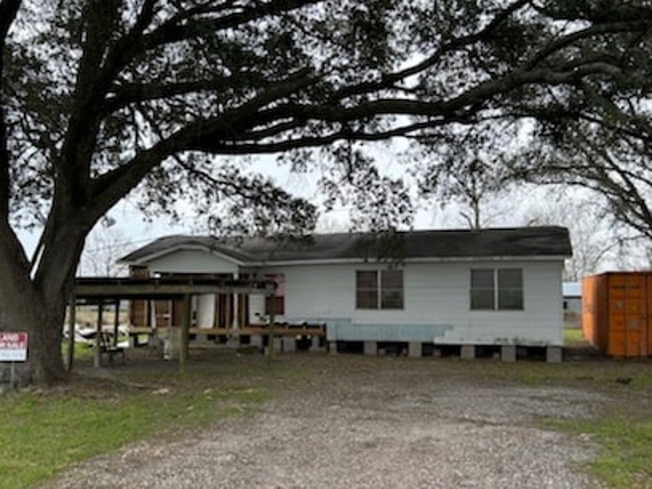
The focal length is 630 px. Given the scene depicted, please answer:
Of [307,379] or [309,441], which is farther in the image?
[307,379]

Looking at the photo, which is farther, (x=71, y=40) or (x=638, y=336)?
(x=638, y=336)

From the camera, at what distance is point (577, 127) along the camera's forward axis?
38.9 feet

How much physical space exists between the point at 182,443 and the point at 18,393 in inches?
157

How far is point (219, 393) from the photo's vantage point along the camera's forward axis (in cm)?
941

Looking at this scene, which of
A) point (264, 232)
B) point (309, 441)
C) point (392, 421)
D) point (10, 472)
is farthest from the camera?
point (264, 232)

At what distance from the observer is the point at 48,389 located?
9.01 meters

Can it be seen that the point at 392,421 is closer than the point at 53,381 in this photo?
Yes

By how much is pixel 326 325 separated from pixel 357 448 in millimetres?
11236

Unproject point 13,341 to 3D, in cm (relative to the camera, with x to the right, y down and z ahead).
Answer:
(-455, 141, 898)

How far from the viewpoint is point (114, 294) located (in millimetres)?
13028

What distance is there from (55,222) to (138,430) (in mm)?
4531

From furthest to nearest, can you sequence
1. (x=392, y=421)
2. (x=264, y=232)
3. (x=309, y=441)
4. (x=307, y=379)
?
(x=264, y=232) → (x=307, y=379) → (x=392, y=421) → (x=309, y=441)

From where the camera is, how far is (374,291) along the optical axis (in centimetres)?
1693

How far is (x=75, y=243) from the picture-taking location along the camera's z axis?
9.89 m

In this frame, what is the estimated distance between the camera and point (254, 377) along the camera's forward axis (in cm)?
1141

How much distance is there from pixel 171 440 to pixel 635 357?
45.8 feet

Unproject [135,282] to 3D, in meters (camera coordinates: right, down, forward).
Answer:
(-3.79, 0.75, 12.40)

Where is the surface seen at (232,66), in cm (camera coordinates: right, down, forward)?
(-134, -253, 921)

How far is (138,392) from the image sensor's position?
9507 millimetres

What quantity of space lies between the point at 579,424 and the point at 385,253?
7650 mm

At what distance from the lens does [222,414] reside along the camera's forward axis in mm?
7730

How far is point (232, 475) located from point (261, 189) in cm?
872
